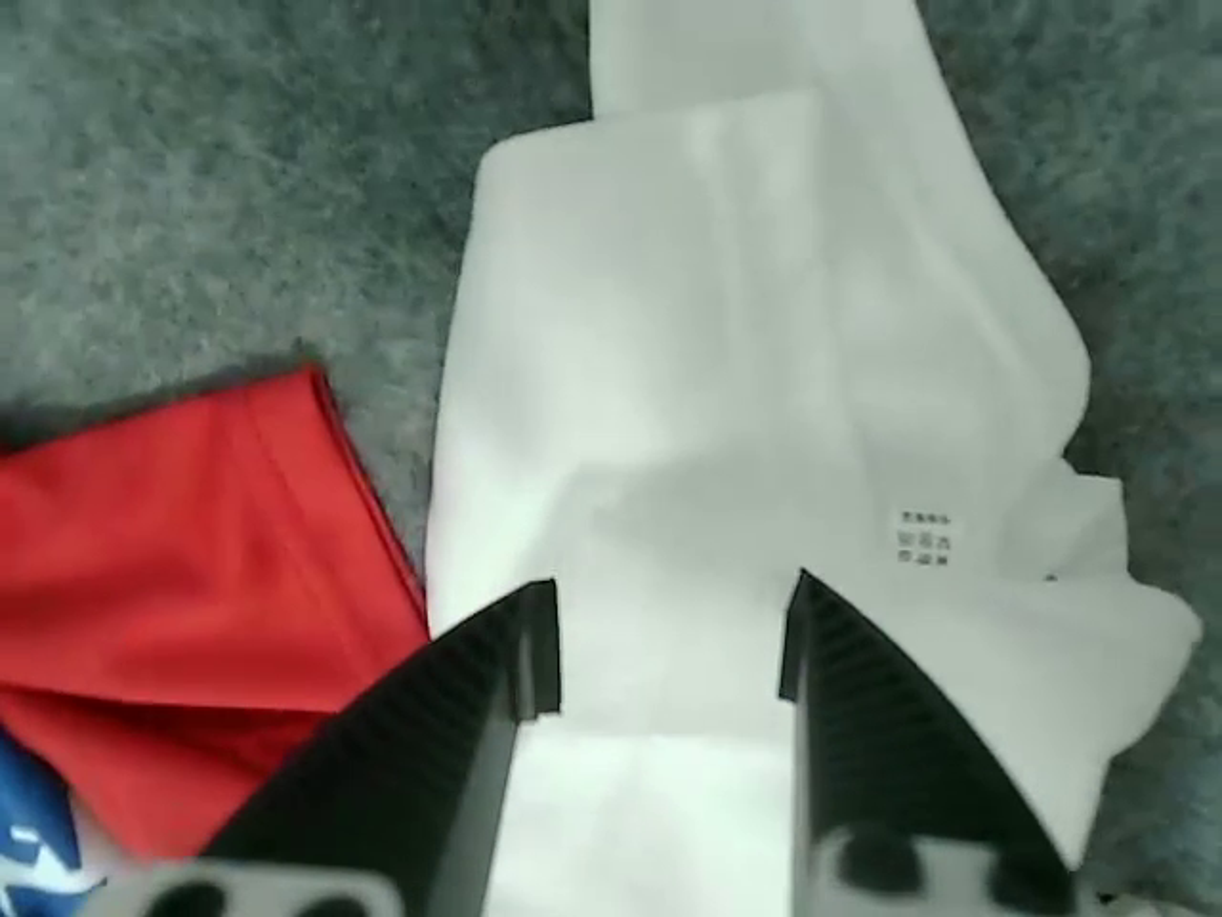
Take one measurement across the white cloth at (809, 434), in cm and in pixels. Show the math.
Actual size ≈ 12.7 cm
Edges: (433, 506), (1084, 383)
Size in pixels = √((1084 - 433)² + (506 - 383)²) = 663 px
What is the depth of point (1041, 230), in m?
0.157
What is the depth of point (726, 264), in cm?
14.7
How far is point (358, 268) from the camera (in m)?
0.150
